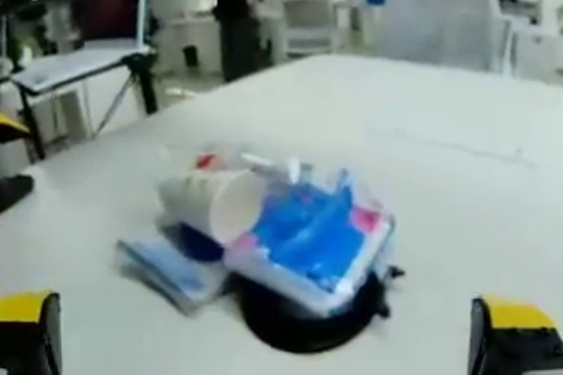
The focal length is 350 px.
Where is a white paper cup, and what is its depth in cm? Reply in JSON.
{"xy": [216, 201], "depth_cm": 29.3}
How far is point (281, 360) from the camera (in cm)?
21.2
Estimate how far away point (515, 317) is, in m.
0.07
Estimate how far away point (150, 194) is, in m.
0.44
